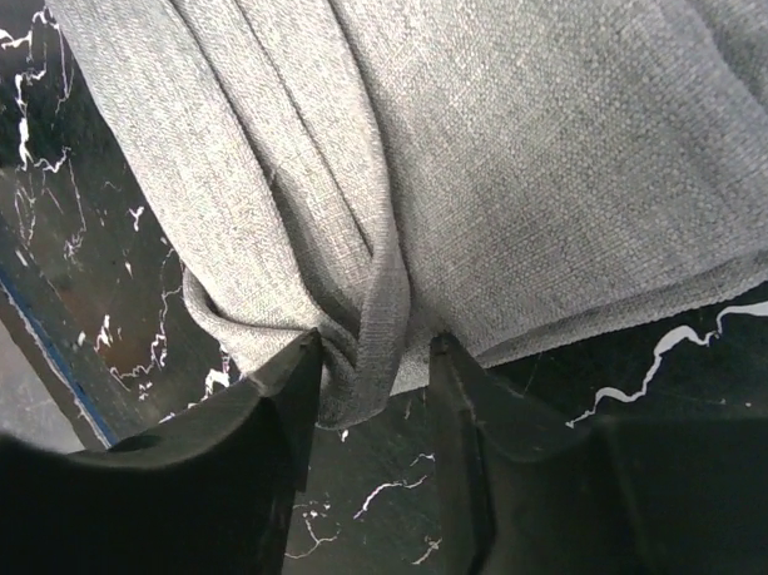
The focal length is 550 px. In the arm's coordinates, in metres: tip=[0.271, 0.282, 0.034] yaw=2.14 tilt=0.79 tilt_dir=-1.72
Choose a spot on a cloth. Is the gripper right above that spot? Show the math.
Cloth: at (503, 158)
Spot straight below the gripper: (370, 344)
Gap right in the image ≈ 0.032 m
Gap up in the image ≈ 0.052 m
Image right, in the arm's axes = (cos(yaw), sin(yaw)) = (cos(2.14), sin(2.14)) = (-0.539, 0.842)
Image up, in the arm's axes = (-sin(yaw), cos(yaw)) = (-0.842, -0.539)
Move = gap right × image right + gap up × image up = 0.032 × (-0.539, 0.842) + 0.052 × (-0.842, -0.539) = (-0.061, -0.001) m
New position = tip + move = (0.271, 0.282) + (-0.061, -0.001) = (0.210, 0.281) m
Distance to move = √((-0.061)² + (-0.001)²) = 0.061 m
Lined up (within 0.02 m)? 0.061 ≥ 0.02, so no
